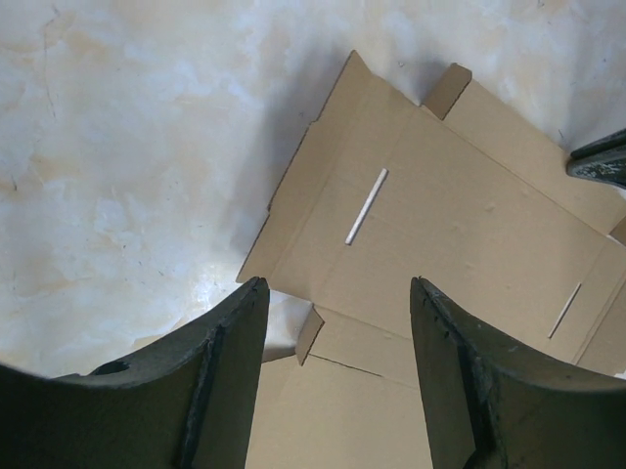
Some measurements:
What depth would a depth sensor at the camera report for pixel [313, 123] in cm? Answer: About 22.0 centimetres.
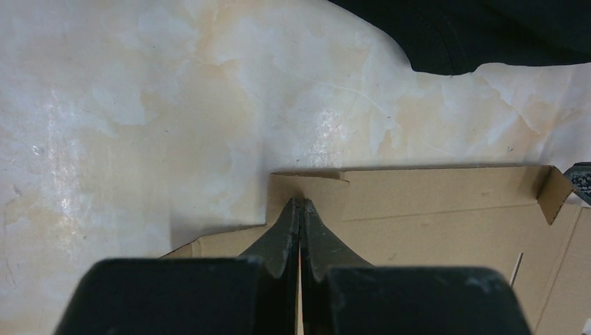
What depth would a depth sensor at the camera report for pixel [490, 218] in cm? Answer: About 20.1 centimetres.
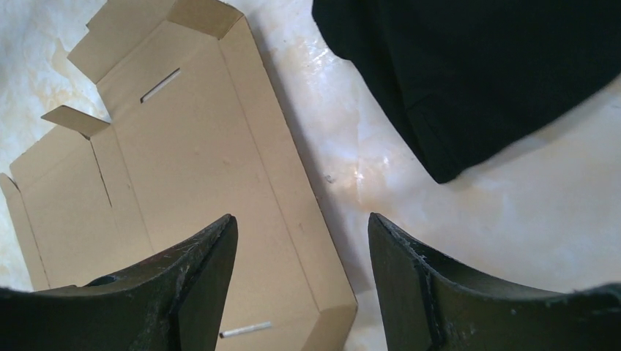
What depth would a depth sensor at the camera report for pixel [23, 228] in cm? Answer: About 34.0 centimetres.
